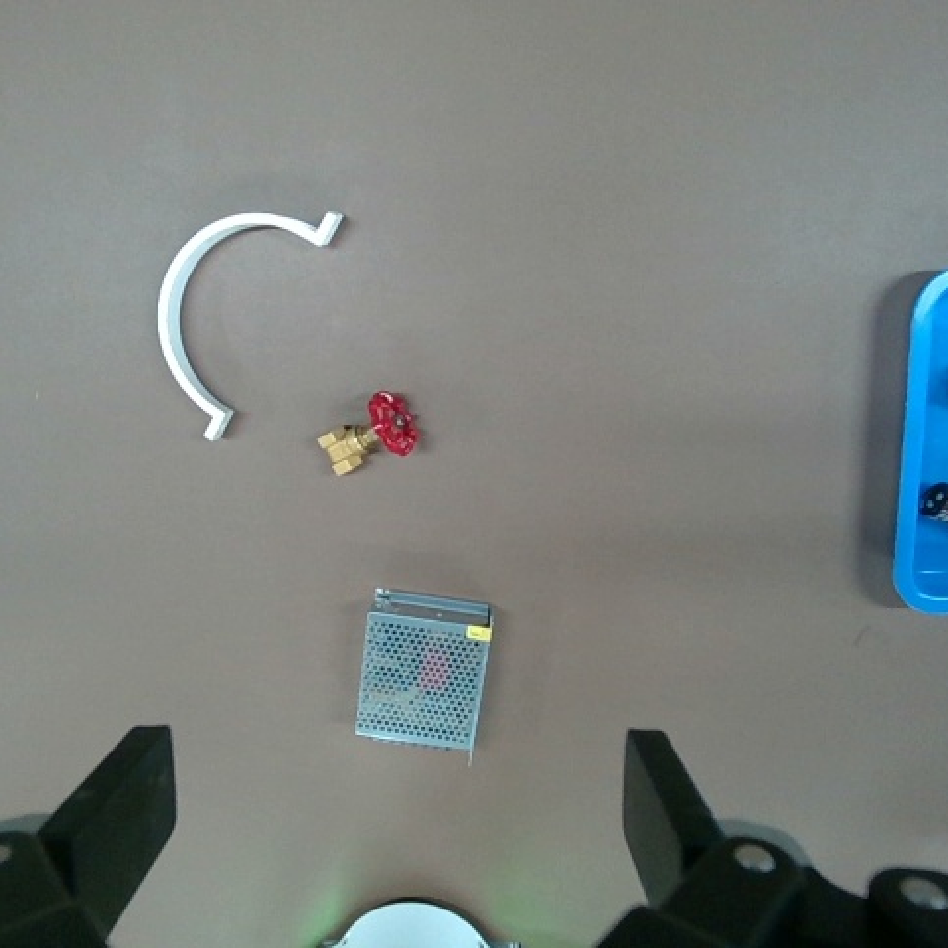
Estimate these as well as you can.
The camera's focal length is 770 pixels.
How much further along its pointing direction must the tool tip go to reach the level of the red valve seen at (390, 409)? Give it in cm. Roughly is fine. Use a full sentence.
The remaining forward travel before the fingers are even with the red valve seen at (390, 409) is 42 centimetres.

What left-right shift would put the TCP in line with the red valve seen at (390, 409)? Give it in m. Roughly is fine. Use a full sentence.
The lateral move that lines the hand up with the red valve seen at (390, 409) is 0.03 metres left.

